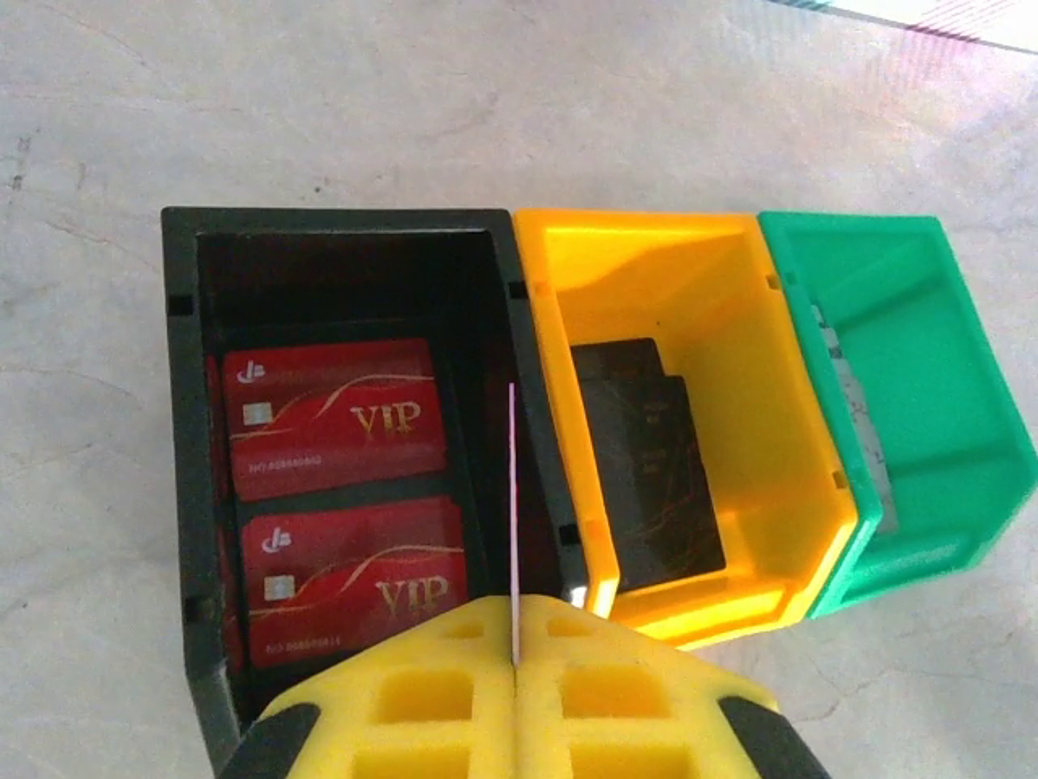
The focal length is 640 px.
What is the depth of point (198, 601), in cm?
17.1
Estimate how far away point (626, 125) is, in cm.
38.7
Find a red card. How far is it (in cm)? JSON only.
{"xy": [321, 417], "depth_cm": 26.5}
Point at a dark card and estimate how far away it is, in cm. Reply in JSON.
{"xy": [639, 417], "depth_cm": 31.7}
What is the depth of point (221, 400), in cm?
24.5
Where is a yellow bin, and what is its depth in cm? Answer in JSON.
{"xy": [690, 283], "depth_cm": 31.5}
